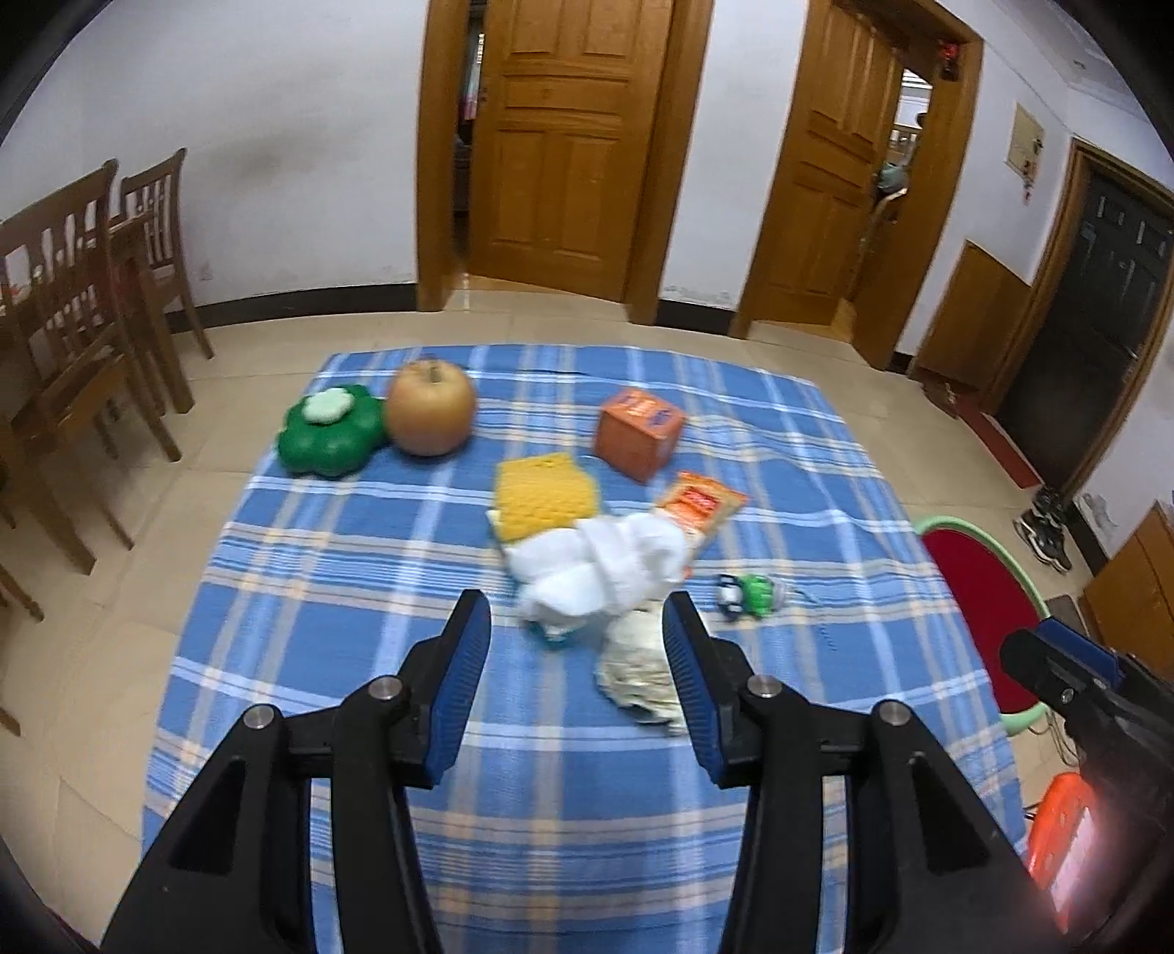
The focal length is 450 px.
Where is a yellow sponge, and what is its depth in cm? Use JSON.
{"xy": [544, 496], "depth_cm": 24.4}
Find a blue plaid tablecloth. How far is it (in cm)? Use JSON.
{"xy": [353, 588], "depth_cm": 23.1}
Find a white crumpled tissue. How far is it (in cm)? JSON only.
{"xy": [602, 562], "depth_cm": 20.3}
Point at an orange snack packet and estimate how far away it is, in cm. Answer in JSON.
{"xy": [701, 507], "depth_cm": 28.2}
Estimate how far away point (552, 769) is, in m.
0.18
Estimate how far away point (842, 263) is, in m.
1.98
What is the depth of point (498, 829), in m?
0.15
